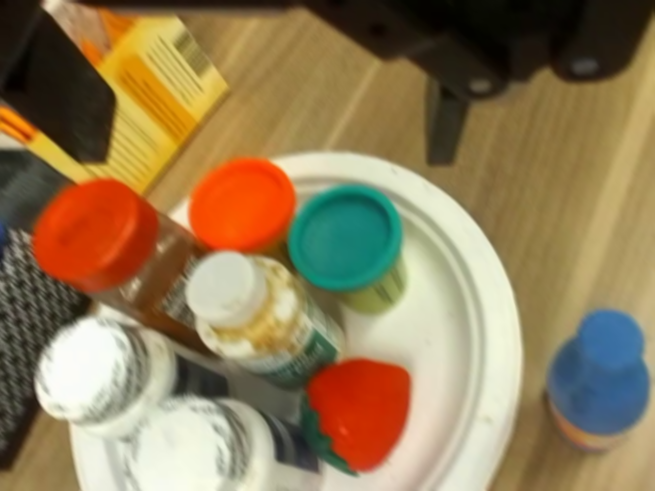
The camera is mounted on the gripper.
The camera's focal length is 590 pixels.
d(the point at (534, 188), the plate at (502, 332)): 3in
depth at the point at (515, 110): 13in
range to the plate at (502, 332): 10in
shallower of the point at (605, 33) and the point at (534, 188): the point at (605, 33)
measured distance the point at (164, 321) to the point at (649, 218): 9in
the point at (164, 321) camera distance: 10in
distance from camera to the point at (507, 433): 9in
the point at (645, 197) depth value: 11in
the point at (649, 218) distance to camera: 11in
